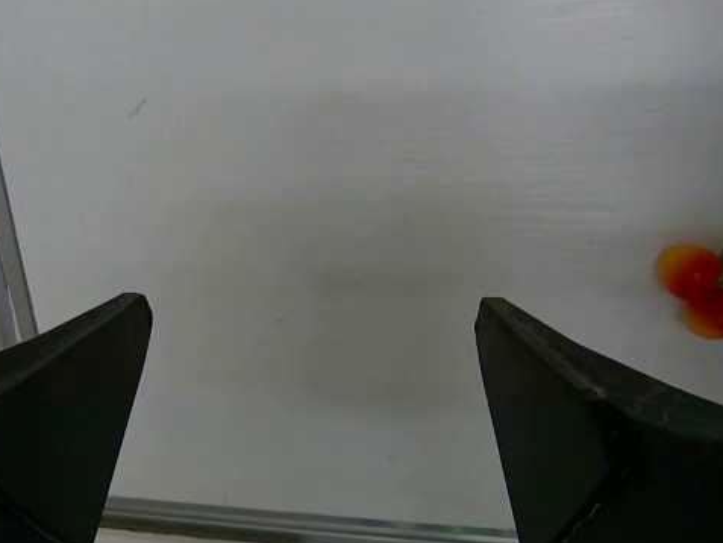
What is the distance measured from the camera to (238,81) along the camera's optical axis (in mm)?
284

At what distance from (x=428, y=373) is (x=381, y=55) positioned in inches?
6.61

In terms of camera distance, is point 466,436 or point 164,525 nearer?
point 466,436

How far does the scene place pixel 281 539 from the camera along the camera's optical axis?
0.385 m

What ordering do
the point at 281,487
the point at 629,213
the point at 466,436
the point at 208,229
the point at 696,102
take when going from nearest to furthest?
the point at 696,102, the point at 629,213, the point at 208,229, the point at 466,436, the point at 281,487

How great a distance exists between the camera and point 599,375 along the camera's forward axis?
0.313 feet

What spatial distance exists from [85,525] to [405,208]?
21.4 cm

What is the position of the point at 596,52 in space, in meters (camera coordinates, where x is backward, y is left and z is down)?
(-0.262, -0.103, -0.097)

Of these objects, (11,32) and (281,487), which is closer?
(11,32)

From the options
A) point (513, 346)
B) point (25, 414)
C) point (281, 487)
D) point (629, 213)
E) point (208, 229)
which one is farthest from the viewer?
point (281, 487)

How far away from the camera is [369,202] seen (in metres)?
0.298

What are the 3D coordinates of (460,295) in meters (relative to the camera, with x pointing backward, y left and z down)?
(-0.311, -0.050, 0.012)

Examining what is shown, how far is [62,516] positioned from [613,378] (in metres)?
0.096

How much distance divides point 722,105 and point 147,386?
0.333 metres

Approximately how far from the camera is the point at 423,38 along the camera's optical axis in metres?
0.268

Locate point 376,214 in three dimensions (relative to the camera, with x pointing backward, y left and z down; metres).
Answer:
(-0.300, -0.007, -0.029)

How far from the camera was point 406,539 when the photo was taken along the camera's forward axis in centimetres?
37.3

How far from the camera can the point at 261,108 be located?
0.288 metres

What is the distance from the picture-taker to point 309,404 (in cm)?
34.6

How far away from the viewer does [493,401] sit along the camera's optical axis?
0.139m

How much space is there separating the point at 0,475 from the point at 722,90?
0.295 m
